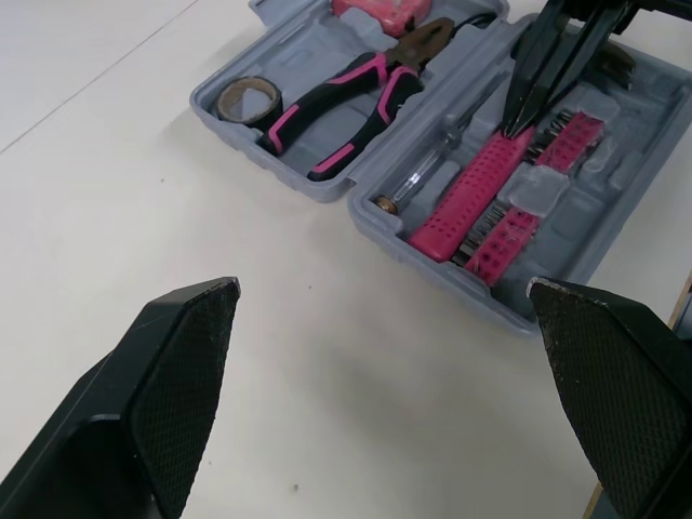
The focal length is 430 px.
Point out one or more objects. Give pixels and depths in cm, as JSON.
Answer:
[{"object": "tape roll", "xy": [243, 102], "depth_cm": 27.1}]

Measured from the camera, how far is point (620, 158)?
0.239 meters

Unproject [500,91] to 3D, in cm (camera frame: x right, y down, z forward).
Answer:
(9.1, -10.2, 26.0)

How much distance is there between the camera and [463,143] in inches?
9.80

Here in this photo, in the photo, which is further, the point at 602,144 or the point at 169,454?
the point at 602,144

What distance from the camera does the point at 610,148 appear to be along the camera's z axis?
239 mm

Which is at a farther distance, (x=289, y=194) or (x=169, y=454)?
(x=289, y=194)

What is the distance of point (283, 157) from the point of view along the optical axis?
0.832ft

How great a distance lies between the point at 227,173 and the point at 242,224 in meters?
0.038

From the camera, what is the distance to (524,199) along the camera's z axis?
0.737 feet

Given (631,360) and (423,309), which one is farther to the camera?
(423,309)

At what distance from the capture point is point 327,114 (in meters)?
0.266

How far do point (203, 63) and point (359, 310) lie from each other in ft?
0.724

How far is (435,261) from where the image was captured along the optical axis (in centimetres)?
21.3

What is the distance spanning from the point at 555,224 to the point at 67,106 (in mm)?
328

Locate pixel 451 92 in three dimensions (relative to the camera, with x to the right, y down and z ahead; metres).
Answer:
(0.061, -0.101, 0.260)

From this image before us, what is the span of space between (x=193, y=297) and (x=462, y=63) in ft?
0.831

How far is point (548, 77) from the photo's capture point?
23.0 centimetres
